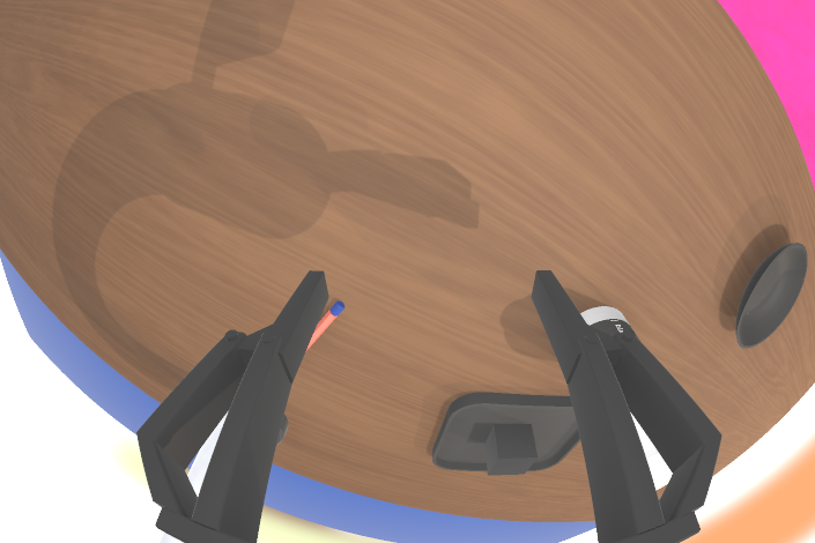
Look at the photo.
**Question:** Would you say the end effector should go up or down, in its camera view, to point directly at the tray at pixel <482, 419>?
**Answer:** Down

**Question:** How far up or down in the gripper frame must the TCP shift to be aligned with the bowl at pixel <770, 294>, in centimetres?
**Answer:** Down by 4.1 cm

**Question:** quick check: the bowl at pixel <770, 294> left or right of the tool tip
**Answer:** Right

